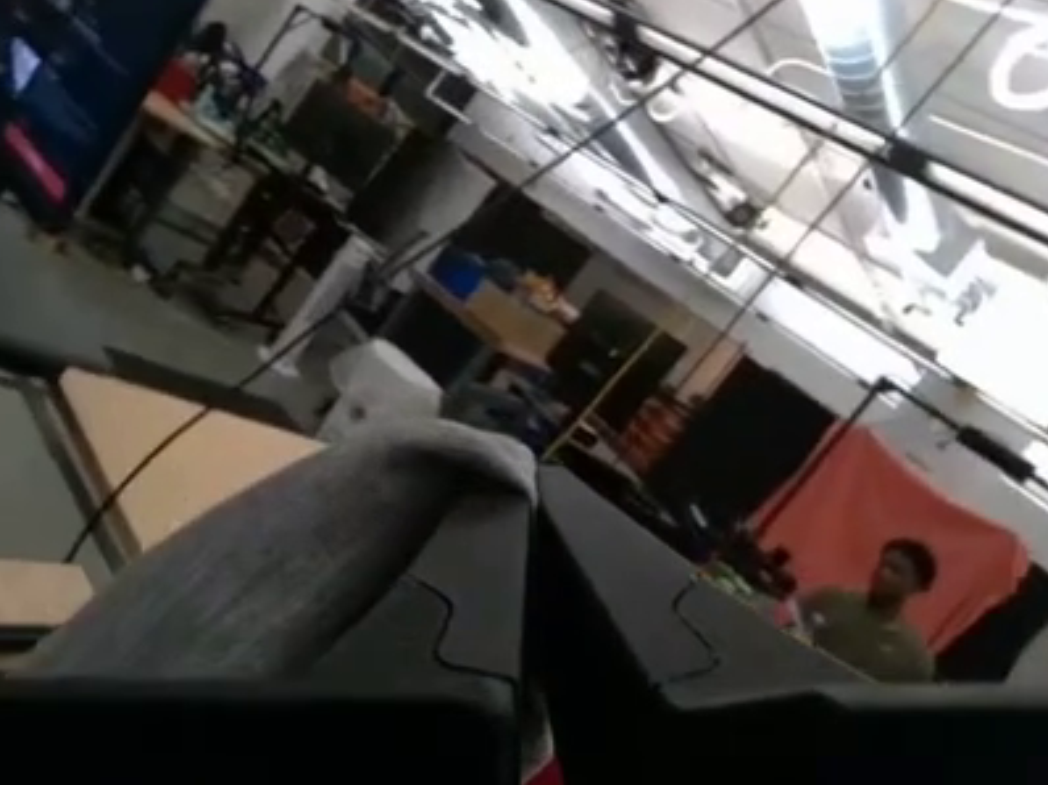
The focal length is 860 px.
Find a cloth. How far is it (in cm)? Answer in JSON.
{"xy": [862, 504], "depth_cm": 362.3}
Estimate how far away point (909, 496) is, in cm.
363.6
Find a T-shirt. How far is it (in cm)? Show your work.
Location: (872, 644)
Endpoints: (807, 600), (931, 675)
Size in pixels = √((931 − 807)² + (675 − 600)²) = 145 px
True size ≈ 52.5 cm
Depth = focal length × true size ÷ size in pixels = 860 × 52.5 ÷ 145 = 311.4 cm
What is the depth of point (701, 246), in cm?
470.2
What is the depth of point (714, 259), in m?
4.684
